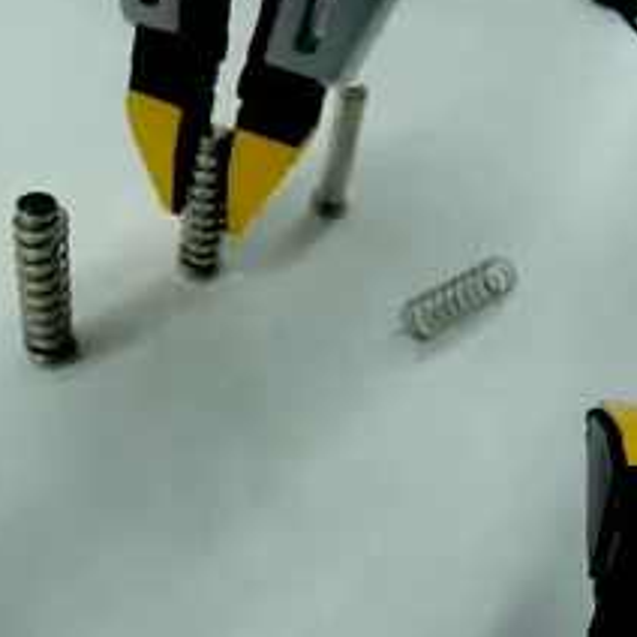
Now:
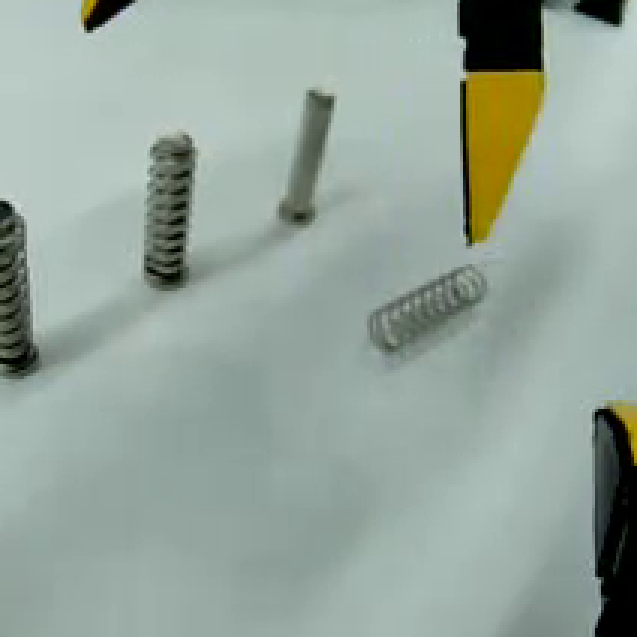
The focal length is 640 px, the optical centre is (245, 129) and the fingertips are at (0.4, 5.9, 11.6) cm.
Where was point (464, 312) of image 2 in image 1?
[494, 303]
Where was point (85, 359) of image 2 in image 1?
[120, 350]
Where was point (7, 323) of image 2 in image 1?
[46, 314]
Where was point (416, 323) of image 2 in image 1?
[448, 313]
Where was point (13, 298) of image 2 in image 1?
[53, 291]
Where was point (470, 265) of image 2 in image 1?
[500, 256]
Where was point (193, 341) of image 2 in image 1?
[226, 332]
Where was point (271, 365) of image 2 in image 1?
[301, 357]
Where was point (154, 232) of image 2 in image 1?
[190, 224]
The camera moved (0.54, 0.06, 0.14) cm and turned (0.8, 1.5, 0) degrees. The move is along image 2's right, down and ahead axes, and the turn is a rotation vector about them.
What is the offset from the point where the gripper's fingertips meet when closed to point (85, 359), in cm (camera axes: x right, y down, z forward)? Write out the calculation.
In image 1: (120, 350)
Lens distortion: too large to triangulate
Depth by eye: about 19.4 cm
Right of the camera: about -5.2 cm
Down from the camera: about 7.5 cm
From the fingertips = (right, down, depth) - fingertips = (-5.2, 7.5, 19.4) - (0.4, 5.9, 11.6) = (-5.6, 1.6, 7.8) cm
Is that point where the fingertips would close? no
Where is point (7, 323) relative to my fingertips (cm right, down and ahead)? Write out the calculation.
In image 1: (46, 314)
Lens distortion: too large to triangulate
Depth by eye: about 17.4 cm
Right of the camera: about -7.1 cm
Down from the camera: about 5.7 cm
From the fingertips = (right, down, depth) - fingertips = (-7.1, 5.7, 17.4) - (0.4, 5.9, 11.6) = (-7.5, -0.2, 5.8) cm
Is that point where the fingertips would close? no
